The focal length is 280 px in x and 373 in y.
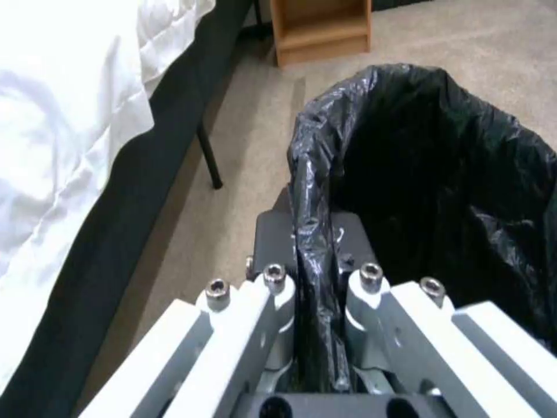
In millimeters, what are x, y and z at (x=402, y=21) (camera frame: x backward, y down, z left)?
(-1290, -631, -573)

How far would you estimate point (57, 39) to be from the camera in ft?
0.813

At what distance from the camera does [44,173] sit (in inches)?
9.60

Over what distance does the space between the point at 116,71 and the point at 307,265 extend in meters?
0.305

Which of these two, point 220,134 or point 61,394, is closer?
point 61,394

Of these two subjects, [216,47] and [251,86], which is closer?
[216,47]

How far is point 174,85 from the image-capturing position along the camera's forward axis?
0.550 metres

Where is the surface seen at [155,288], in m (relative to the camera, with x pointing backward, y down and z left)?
(-0.652, 0.145, 0.283)

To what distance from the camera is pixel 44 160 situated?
0.799ft

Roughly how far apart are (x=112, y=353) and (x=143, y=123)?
1.350 feet

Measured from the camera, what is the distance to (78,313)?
31.3cm

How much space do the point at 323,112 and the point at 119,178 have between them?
0.346 metres

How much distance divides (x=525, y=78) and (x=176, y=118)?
3.352 ft

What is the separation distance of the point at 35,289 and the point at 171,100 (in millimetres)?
366

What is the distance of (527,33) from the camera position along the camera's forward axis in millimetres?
1019

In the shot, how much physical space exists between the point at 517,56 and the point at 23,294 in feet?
4.318

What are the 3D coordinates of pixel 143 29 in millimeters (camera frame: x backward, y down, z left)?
(-396, -185, 189)

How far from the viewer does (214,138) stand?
100.3 cm

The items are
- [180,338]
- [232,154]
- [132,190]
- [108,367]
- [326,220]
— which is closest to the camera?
[180,338]

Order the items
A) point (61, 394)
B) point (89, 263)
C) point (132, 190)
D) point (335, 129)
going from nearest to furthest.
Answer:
1. point (335, 129)
2. point (61, 394)
3. point (89, 263)
4. point (132, 190)

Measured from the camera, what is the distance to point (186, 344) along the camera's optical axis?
0.075 m

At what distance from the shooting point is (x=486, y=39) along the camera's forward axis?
1.057 m

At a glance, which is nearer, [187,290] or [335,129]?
[335,129]
